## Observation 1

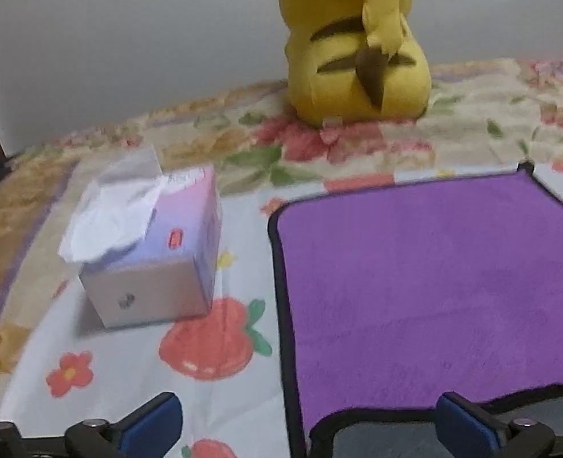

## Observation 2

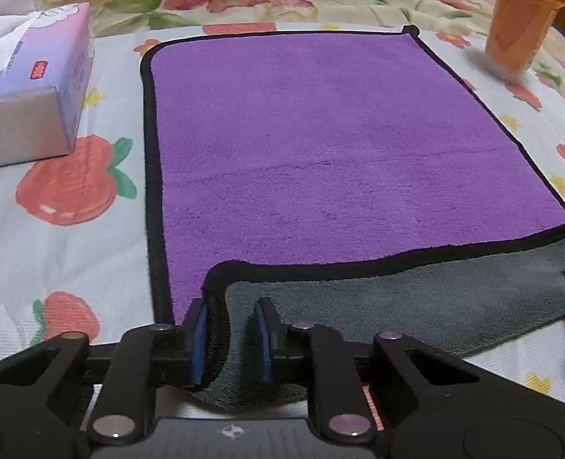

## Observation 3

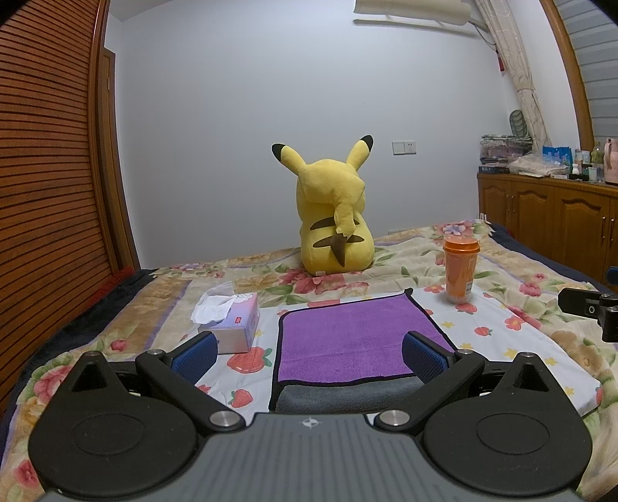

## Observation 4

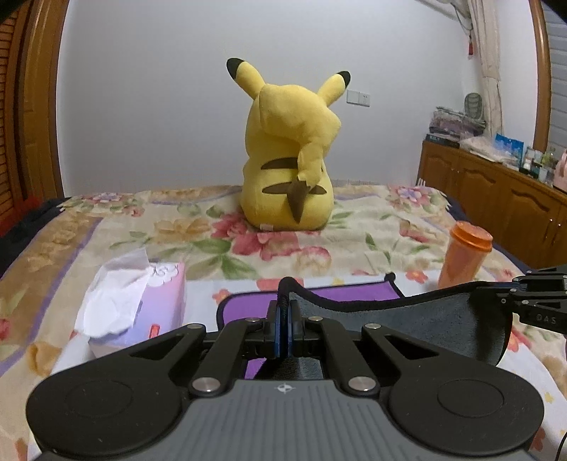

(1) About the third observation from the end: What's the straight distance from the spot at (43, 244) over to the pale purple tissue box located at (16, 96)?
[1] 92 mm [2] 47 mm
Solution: 1
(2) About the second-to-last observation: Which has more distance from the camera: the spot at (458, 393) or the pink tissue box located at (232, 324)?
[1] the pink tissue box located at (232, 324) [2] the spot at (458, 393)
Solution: 1
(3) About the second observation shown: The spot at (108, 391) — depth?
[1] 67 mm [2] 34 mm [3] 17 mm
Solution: 1
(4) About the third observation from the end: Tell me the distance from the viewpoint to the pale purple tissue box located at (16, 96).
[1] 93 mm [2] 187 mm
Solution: 2
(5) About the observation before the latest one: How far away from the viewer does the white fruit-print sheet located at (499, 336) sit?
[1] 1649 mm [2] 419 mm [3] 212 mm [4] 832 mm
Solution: 2
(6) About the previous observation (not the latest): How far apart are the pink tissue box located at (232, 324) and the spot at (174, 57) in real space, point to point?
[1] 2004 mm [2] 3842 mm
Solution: 1
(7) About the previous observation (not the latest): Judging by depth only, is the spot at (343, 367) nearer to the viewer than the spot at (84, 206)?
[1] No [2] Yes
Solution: 2
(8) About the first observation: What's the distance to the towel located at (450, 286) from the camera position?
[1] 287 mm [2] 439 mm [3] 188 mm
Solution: 1
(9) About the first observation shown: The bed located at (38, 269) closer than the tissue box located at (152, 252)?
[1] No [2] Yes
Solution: 1
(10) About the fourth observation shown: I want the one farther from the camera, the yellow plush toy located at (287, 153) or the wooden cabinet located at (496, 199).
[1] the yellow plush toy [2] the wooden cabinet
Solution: 2
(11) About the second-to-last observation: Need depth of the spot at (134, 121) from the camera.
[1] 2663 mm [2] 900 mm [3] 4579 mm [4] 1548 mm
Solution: 4
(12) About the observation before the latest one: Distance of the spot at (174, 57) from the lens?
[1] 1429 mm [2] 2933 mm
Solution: 1
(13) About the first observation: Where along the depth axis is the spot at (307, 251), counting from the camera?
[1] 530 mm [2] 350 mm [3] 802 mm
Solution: 2
